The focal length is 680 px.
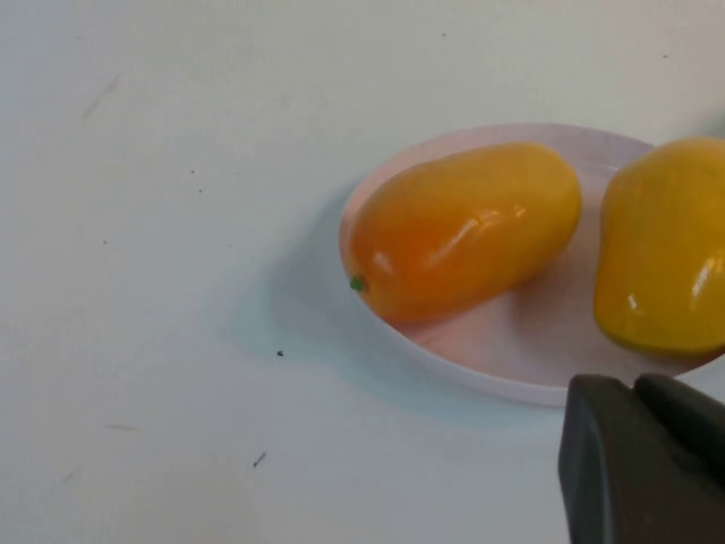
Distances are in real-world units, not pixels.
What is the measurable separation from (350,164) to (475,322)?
0.466 feet

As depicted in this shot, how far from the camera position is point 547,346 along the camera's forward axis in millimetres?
282

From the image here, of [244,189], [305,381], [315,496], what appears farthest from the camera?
[244,189]

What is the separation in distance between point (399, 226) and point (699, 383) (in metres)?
0.13

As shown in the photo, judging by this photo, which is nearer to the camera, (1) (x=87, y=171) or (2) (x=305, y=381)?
(2) (x=305, y=381)

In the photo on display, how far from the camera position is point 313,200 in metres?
0.37

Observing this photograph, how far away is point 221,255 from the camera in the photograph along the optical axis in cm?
34.6

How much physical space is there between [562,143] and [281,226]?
158 millimetres

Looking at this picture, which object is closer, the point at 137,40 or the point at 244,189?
the point at 244,189

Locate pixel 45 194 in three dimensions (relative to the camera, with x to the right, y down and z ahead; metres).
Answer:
(-0.181, -0.050, 0.400)

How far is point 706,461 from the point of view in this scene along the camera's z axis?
0.08 meters

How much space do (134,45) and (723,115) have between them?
0.42 m

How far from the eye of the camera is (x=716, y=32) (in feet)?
1.57

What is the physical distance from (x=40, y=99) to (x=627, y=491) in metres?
0.51

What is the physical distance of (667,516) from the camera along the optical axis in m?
0.07

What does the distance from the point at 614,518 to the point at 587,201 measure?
11.84 inches

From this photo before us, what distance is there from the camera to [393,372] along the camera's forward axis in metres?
0.28

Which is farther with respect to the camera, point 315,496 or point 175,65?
point 175,65

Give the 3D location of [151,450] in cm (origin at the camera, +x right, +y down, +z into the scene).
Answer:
(-7.9, 6.5, 26.4)

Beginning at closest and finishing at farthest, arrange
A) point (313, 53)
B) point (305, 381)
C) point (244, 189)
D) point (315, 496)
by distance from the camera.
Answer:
point (315, 496)
point (305, 381)
point (244, 189)
point (313, 53)

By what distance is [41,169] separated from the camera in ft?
1.38

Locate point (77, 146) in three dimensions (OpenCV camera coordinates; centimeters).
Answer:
(-17.7, -8.5, 43.6)

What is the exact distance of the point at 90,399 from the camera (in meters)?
0.28
